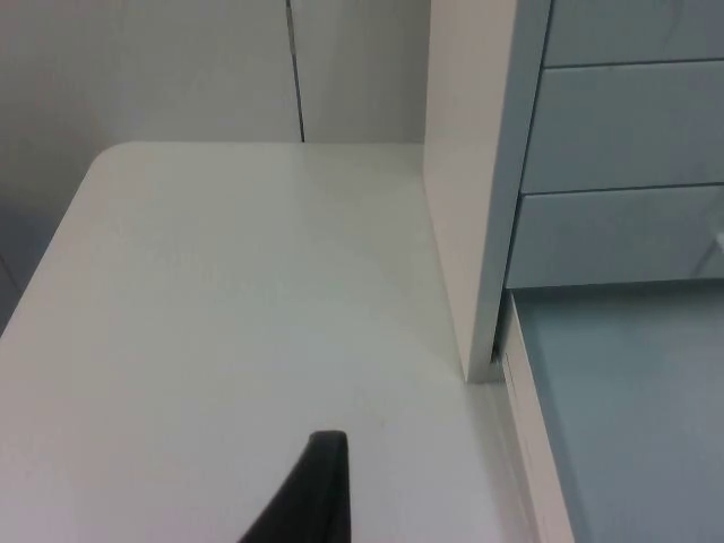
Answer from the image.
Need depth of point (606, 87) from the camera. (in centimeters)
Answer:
34.1
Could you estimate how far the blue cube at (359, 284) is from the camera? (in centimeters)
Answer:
No blue cube in view.
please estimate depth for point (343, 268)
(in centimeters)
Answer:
60.2
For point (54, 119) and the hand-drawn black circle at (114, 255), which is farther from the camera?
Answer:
Hand-drawn black circle not visible.
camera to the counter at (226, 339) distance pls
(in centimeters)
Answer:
54.5
